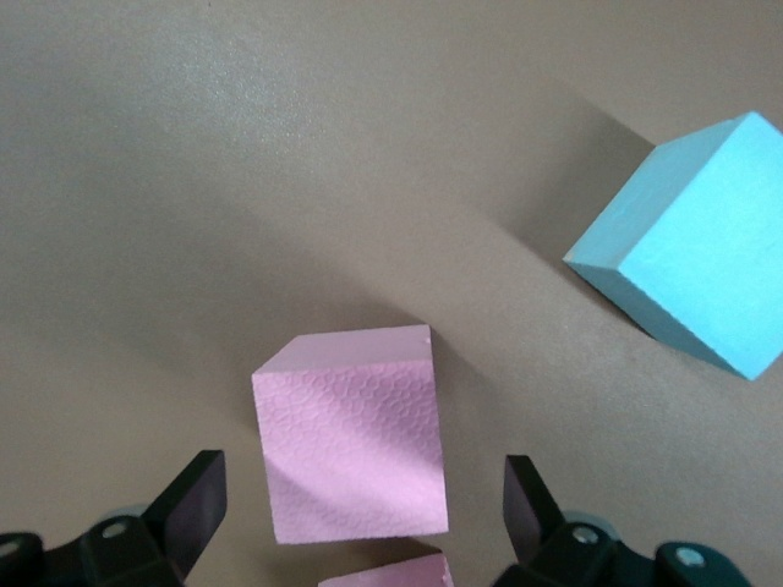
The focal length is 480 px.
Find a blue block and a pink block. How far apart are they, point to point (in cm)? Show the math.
Blue block: pixel (683, 250), depth ≈ 14.6 cm
Pink block: pixel (346, 406), depth ≈ 15.4 cm
Offset in the image plane ≈ 11.6 cm
Depth offset = 15.4 − 14.6 = 0.8 cm
Straight-line distance = √(offset in the image plane² + depth offset²) = √(11.6² + 0.8²) = 11.6 cm
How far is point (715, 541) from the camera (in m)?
0.22
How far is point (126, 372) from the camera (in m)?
0.22
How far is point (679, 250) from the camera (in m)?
0.15
